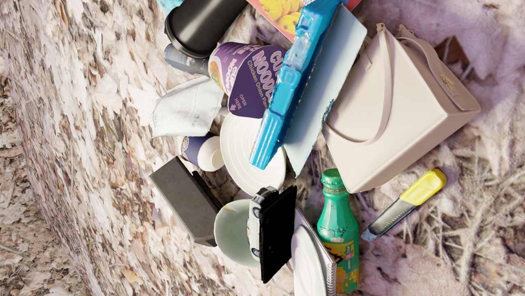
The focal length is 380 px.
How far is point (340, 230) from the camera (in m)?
0.593
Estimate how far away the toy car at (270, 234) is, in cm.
68.8
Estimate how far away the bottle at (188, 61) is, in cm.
78.8
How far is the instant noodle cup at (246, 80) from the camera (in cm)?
64.9
